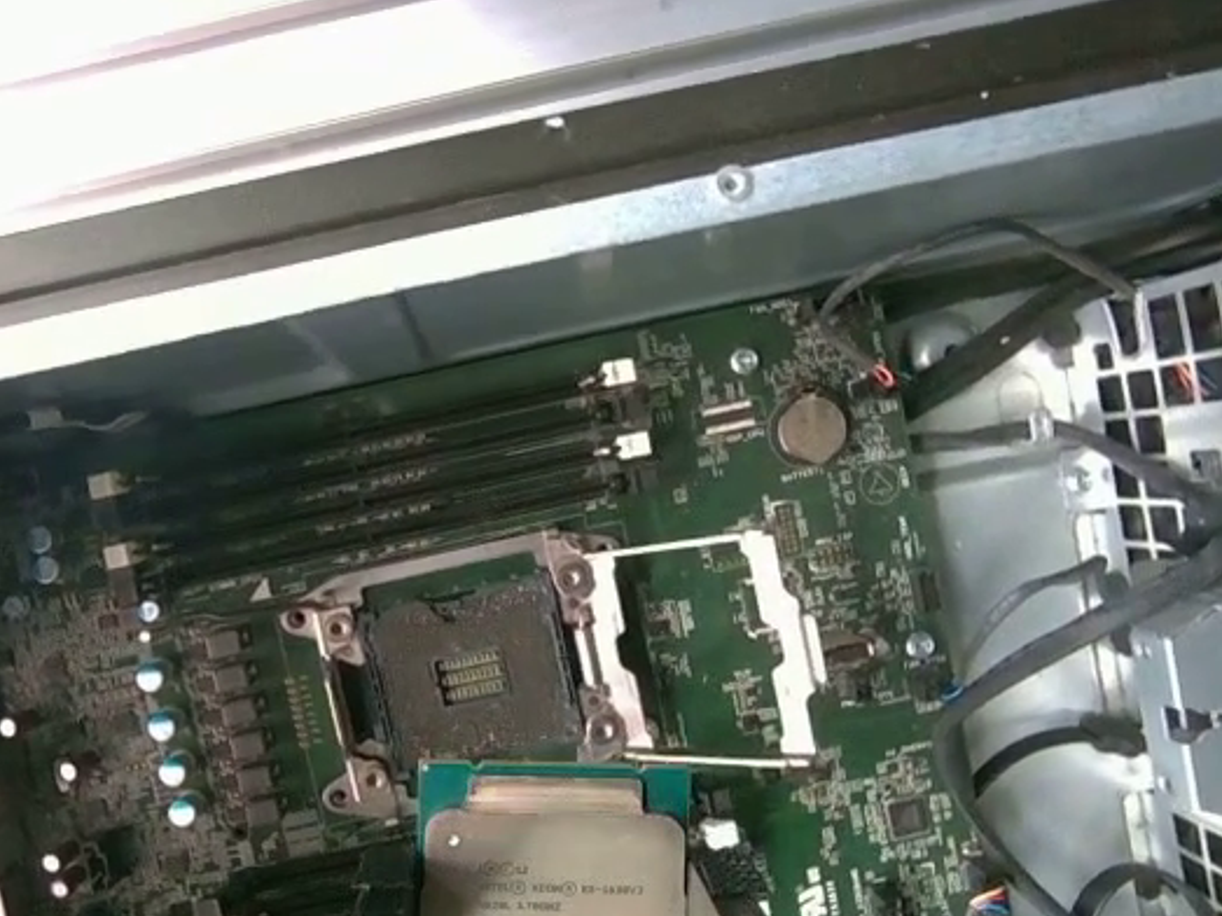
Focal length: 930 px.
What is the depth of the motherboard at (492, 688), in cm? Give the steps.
True span ≈ 28.7 cm
Edges: (0, 751), (939, 631)
Span in the image = sqrt((939 - 0)^2 + (751 - 631)^2) = 947 px
Distance from the camera = focal length * true span / span in the image = 930 * 28.7 / 947 = 28.2 cm
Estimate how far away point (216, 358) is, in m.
0.218
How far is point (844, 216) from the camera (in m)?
0.192
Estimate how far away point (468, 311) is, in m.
0.211
